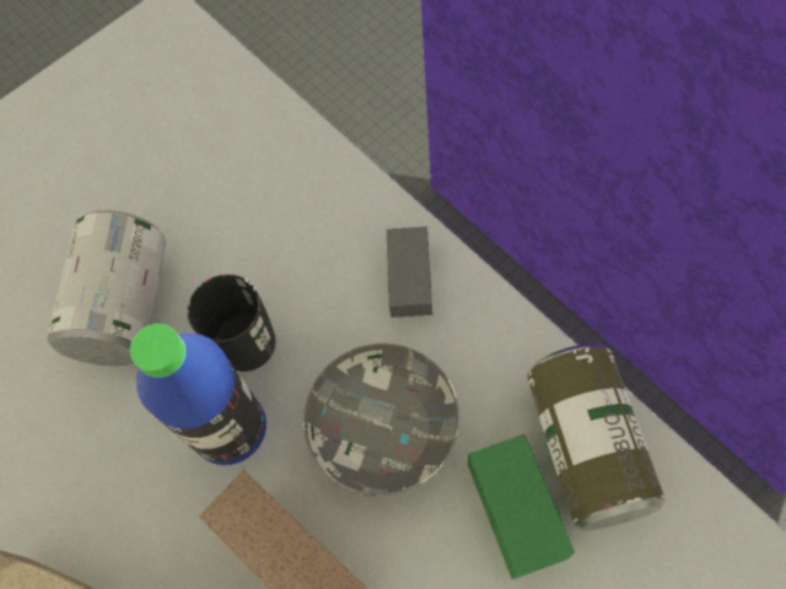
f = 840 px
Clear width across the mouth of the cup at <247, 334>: 5 cm
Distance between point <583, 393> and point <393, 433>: 15 cm
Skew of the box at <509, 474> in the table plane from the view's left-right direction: 71°
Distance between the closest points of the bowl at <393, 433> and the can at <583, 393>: 6 cm
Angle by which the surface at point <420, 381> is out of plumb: 48°
